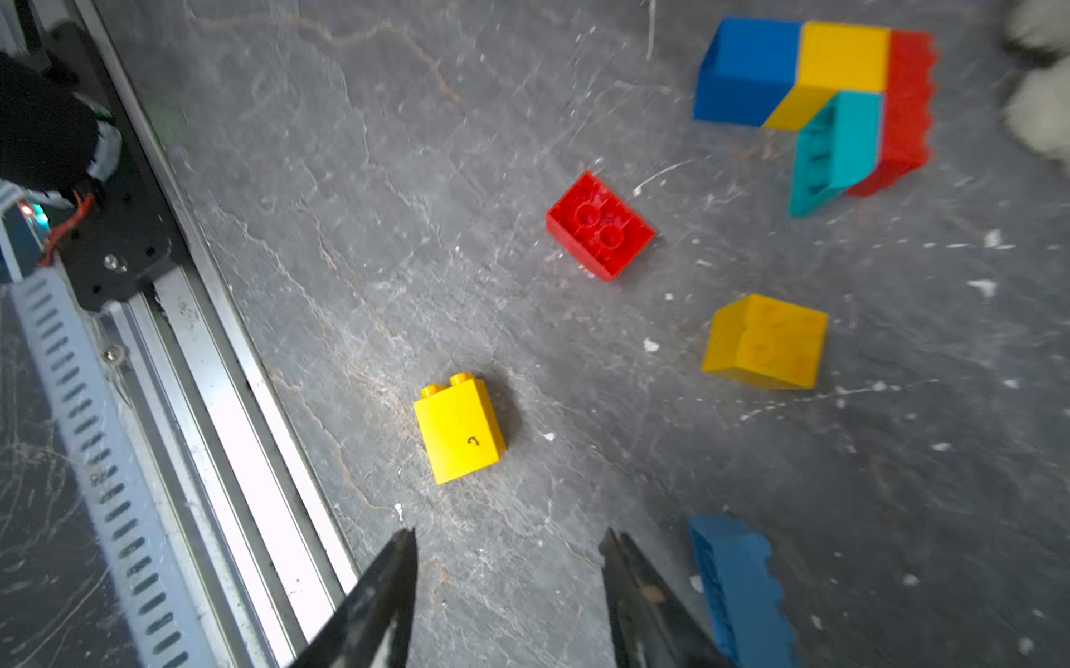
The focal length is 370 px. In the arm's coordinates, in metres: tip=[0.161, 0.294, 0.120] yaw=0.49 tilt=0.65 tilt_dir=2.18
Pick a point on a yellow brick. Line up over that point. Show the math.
Yellow brick: pixel (455, 411)
Spot straight below the gripper: (534, 476)
Offset right in the image ≈ -0.035 m
Offset up in the image ≈ 0.031 m
Image right, in the arm's axes = (cos(yaw), sin(yaw)) = (cos(0.49), sin(0.49)) = (0.882, 0.471)
Image up, in the arm's axes = (-sin(yaw), cos(yaw)) = (-0.471, 0.882)
Move = offset right * image right + offset up * image up = -0.035 * (0.882, 0.471) + 0.031 * (-0.471, 0.882) = (-0.045, 0.011) m
New position = tip + move = (0.161, 0.294) + (-0.045, 0.011) = (0.116, 0.305) m
Length of the move = sqrt((-0.045)^2 + 0.011^2) = 0.046 m
Lined up to begin with (within 0.02 m)? 0.046 >= 0.02, so no
